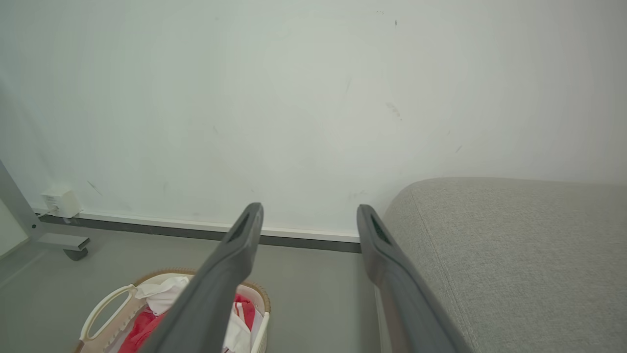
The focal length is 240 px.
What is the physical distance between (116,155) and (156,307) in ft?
1.58

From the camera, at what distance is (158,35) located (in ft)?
1.67

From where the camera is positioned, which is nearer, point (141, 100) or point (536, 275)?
point (536, 275)

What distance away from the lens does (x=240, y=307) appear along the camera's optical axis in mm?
456

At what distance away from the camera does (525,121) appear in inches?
19.58

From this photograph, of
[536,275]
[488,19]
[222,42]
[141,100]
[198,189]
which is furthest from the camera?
[198,189]

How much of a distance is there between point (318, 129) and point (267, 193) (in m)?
0.24

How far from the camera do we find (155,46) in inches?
20.52

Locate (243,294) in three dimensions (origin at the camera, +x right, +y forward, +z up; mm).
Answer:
(-140, 477, -199)

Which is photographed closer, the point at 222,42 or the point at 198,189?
the point at 222,42

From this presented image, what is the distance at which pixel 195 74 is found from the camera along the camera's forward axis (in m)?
0.54

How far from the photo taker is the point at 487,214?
1.079 ft

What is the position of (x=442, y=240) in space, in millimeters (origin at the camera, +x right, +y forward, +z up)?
(173, 319, -60)

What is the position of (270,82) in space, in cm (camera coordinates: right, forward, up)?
(-9.5, 53.0, 25.1)

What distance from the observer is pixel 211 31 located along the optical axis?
1.618 feet

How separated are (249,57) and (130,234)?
733 millimetres

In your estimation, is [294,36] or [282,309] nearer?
[294,36]

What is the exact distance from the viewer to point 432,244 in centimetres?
32.4

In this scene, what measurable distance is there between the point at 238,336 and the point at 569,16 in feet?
2.71

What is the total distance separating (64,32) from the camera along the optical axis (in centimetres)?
52.5

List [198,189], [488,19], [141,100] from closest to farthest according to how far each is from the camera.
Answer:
1. [488,19]
2. [141,100]
3. [198,189]

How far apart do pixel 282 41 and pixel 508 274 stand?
0.54 meters

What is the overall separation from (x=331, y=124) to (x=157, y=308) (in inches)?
20.86
